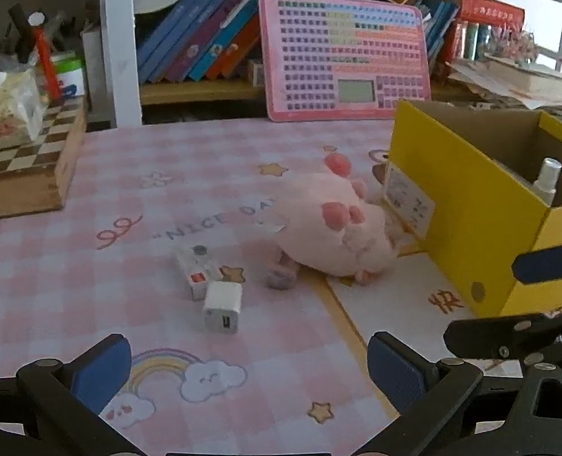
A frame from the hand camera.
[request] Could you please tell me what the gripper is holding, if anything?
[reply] It isn't holding anything.
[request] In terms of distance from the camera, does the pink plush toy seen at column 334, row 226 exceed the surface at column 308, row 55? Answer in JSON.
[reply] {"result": false}
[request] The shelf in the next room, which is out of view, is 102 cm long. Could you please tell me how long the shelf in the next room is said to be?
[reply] 102 cm.
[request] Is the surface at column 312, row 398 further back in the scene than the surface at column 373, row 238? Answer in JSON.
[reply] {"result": false}
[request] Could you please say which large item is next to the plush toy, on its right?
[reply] A yellow box.
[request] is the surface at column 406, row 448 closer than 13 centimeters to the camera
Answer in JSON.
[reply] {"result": true}
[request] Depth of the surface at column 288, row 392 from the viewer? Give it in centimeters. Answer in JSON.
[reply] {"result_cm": 26}
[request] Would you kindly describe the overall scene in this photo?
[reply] The photo shows a table with a pink and white patterned cover, with a pale pink plush toy and two small, mostly white objects on it. A yellow box stands on the right, and a pink board with a grid of small pictures leans at the back in front of a shelf of books. Dark gripper parts with blue pads can be seen along the lower edge.
